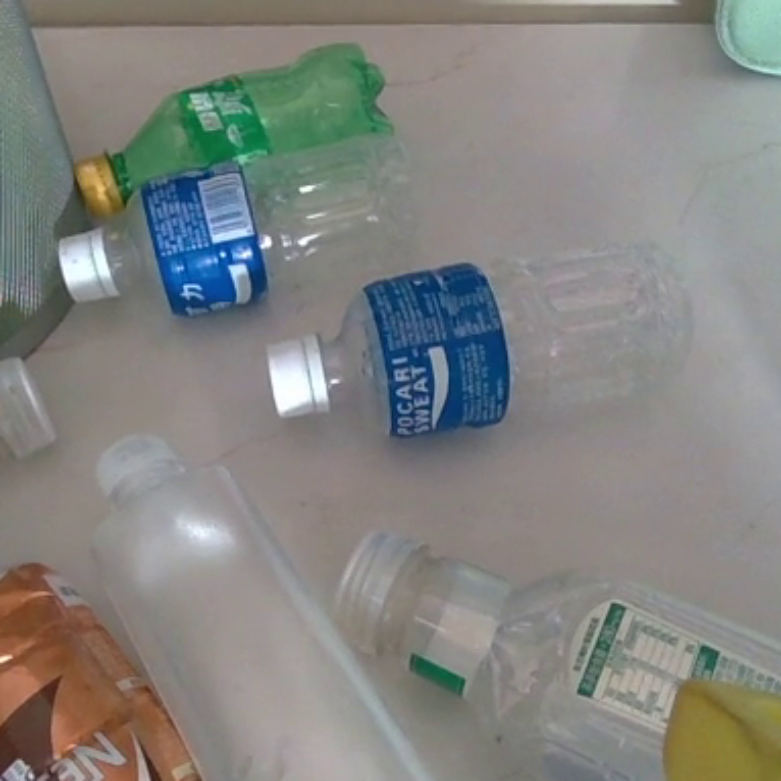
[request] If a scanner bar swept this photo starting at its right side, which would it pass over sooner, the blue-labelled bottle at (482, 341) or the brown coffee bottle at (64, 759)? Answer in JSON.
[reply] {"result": "the blue-labelled bottle"}
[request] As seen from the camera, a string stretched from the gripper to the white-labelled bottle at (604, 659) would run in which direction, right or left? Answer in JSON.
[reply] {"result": "right"}
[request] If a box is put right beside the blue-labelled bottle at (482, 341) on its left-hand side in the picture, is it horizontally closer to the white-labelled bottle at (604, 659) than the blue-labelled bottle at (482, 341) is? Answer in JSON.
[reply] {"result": "no"}
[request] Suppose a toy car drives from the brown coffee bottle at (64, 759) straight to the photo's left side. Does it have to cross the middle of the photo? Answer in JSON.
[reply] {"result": "no"}
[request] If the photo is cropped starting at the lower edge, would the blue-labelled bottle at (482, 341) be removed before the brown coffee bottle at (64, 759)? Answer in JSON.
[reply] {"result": "no"}
